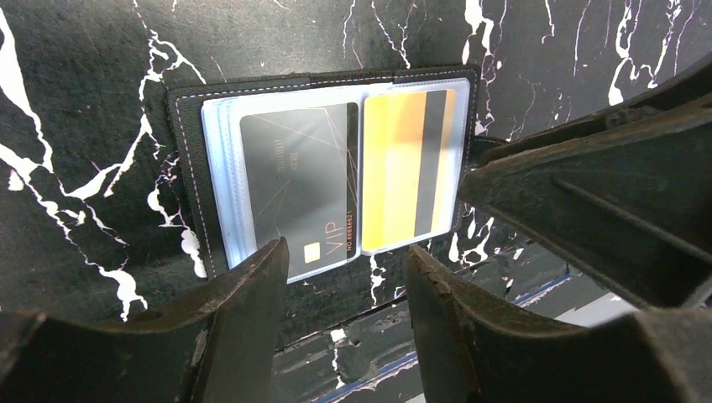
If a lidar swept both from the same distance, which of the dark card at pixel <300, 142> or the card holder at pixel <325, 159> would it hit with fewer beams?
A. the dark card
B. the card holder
A
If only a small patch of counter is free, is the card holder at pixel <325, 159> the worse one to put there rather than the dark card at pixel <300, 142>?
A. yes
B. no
A
